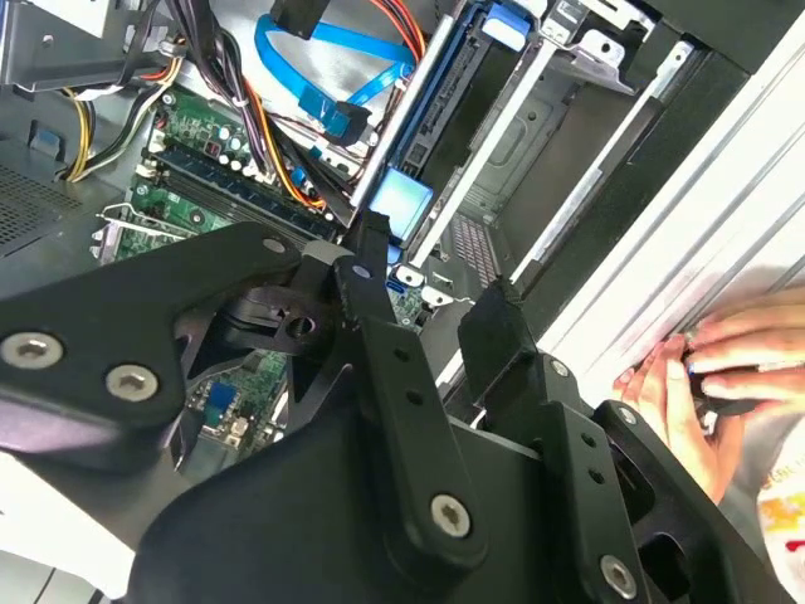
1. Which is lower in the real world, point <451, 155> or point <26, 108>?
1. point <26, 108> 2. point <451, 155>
1
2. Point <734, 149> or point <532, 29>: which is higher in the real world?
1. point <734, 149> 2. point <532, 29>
2
